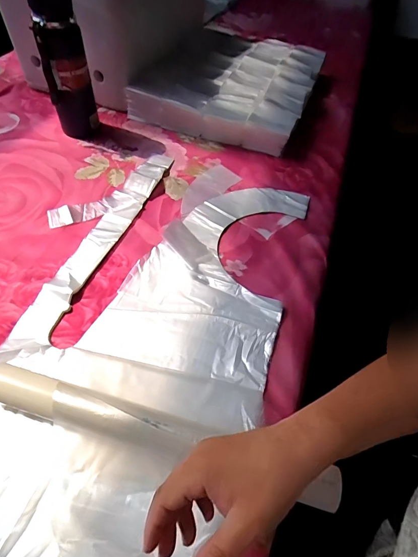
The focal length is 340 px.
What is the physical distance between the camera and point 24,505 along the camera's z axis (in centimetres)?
31.3

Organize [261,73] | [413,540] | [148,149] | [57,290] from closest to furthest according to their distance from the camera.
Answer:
1. [413,540]
2. [57,290]
3. [148,149]
4. [261,73]

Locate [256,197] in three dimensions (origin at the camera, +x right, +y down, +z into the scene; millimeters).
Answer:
(83, -142, 591)

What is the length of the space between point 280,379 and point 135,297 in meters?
0.212

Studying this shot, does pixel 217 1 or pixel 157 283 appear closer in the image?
pixel 157 283

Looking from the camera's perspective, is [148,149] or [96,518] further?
[148,149]

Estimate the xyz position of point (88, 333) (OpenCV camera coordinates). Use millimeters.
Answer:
(-151, 68, 421)

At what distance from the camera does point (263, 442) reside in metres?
0.249

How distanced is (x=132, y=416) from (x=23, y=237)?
33.7cm

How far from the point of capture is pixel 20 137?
0.651m

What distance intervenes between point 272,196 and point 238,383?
0.344 m

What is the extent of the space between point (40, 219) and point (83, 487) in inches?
15.24

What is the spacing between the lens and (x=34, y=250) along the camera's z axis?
0.494 meters

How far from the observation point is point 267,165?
0.654 meters

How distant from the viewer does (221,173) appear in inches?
24.58

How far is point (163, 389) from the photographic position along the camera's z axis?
14.77 inches

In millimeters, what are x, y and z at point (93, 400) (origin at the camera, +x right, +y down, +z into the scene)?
(-117, 123, 341)

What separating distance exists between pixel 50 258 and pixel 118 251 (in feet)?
0.317

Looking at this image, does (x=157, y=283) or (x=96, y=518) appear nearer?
(x=96, y=518)

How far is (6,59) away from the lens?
82.6cm

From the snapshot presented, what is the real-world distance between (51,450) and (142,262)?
252 millimetres

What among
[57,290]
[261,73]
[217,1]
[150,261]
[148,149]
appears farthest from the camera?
[217,1]

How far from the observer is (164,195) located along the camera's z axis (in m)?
0.582
